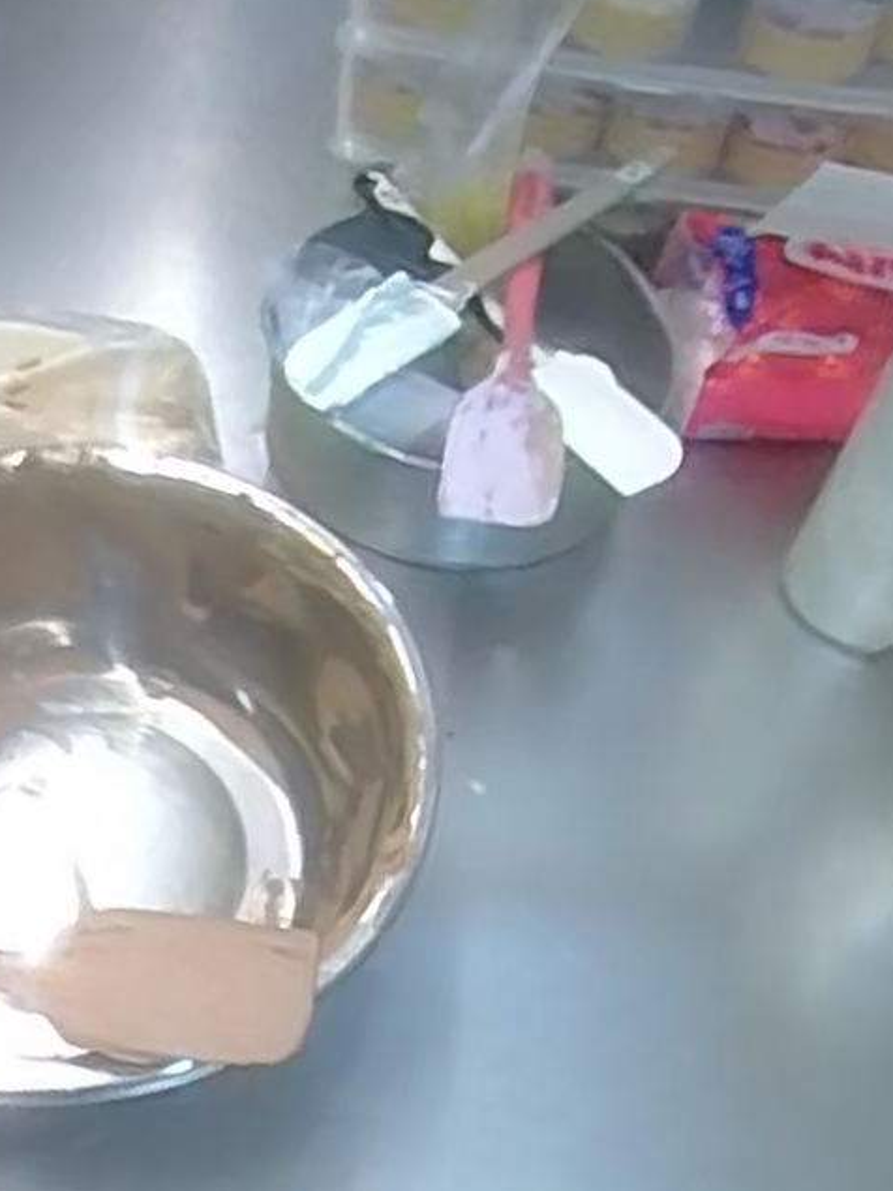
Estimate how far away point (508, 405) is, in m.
0.690
